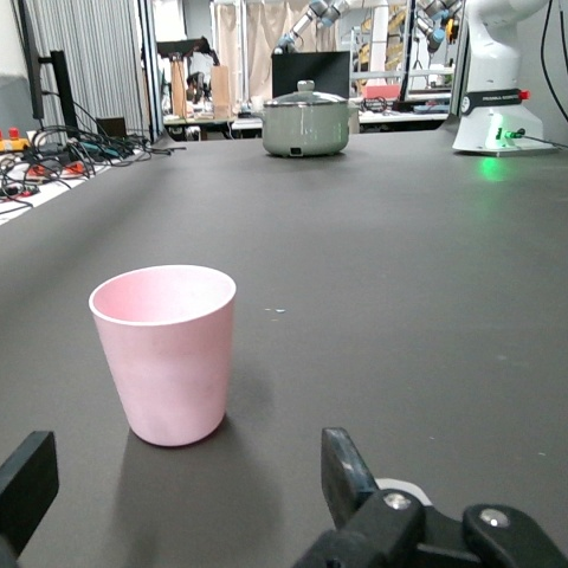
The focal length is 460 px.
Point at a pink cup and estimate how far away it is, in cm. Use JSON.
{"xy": [176, 366], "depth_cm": 22.3}
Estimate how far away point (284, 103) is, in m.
1.223
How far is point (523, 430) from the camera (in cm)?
24.8
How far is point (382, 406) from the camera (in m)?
0.273
